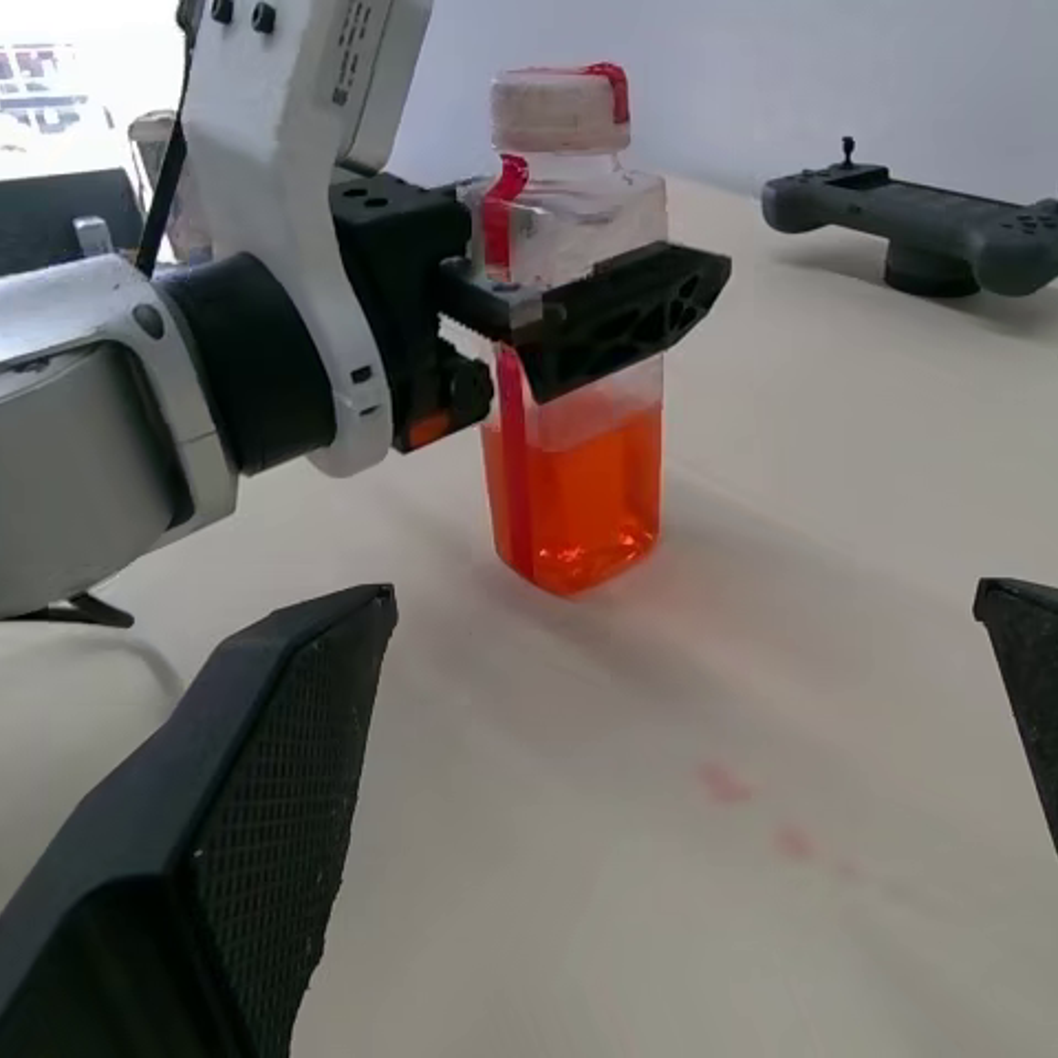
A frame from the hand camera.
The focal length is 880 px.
- Depth to the bottle, please. Round it.
- 29 centimetres from the camera.
- Before I do anything, I need to know how wide the cap is. Round it.
- About 2 centimetres, judging by the image.
- In the real world, how long is the cap? Round it.
- Looks like 4 centimetres.
